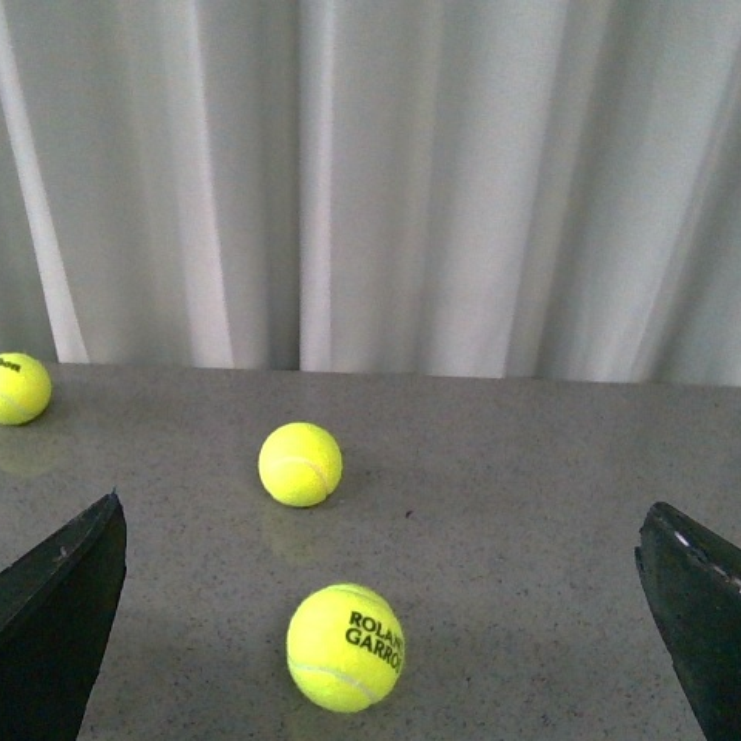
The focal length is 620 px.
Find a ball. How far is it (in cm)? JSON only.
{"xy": [346, 649], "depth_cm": 32.9}
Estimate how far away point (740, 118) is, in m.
0.56
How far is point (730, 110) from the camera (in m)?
0.55
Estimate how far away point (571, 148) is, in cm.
59.2
